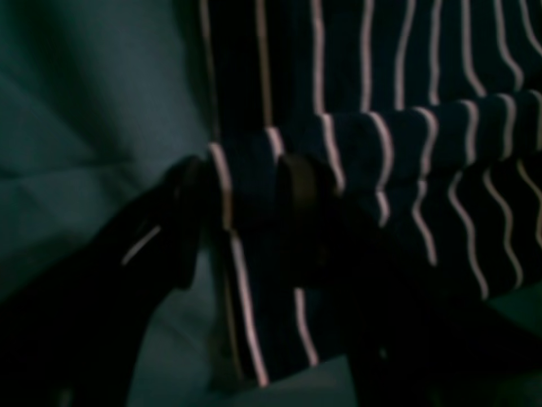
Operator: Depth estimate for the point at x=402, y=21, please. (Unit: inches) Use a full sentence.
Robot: From the lens, the point at x=402, y=21 is about 6.5 in away.
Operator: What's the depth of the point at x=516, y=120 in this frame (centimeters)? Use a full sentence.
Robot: The range from the camera to the point at x=516, y=120 is 18.6 cm.
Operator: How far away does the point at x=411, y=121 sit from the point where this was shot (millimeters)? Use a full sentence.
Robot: From where the picture was taken, the point at x=411, y=121 is about 157 mm away.
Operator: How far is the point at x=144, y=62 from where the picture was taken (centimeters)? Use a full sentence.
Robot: The depth of the point at x=144, y=62 is 13.8 cm.
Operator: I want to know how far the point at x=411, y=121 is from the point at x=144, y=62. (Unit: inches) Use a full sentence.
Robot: Between the point at x=411, y=121 and the point at x=144, y=62, the distance is 5.2 in.
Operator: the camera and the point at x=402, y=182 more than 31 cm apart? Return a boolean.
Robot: false
